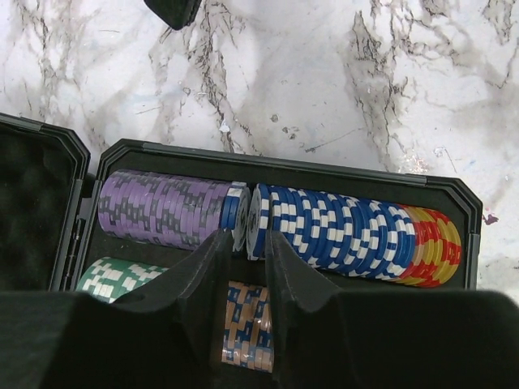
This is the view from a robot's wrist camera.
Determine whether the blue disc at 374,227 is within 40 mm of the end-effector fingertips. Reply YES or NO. NO
